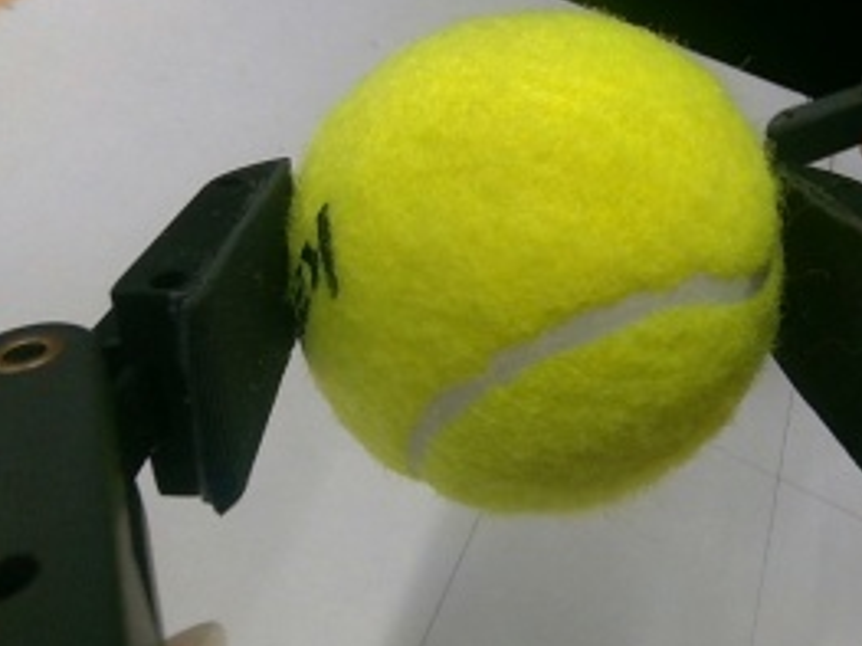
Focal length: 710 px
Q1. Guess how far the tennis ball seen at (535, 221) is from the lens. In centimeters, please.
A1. The tennis ball seen at (535, 221) sits about 7.6 cm away.

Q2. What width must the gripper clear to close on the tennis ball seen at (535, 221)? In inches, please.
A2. 2.5 in, roughly.

